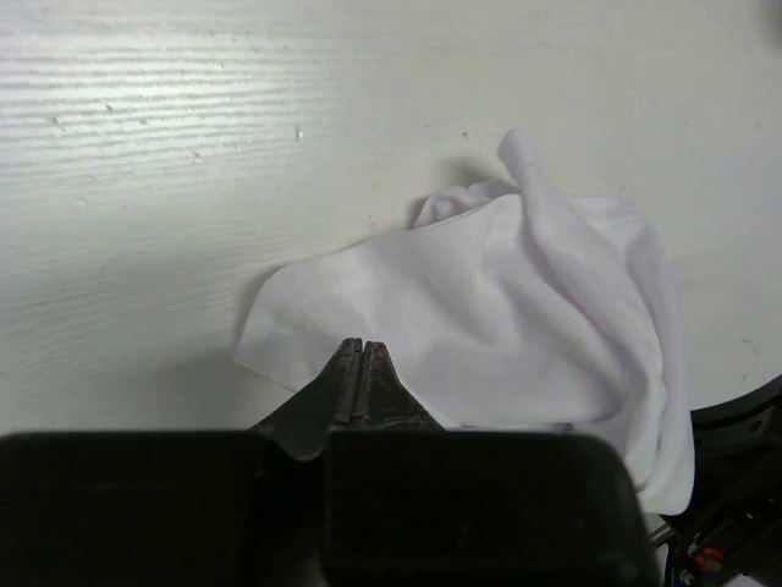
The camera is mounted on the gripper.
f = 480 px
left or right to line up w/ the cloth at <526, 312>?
Confirmed: right.

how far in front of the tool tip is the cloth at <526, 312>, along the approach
It's 38 mm.

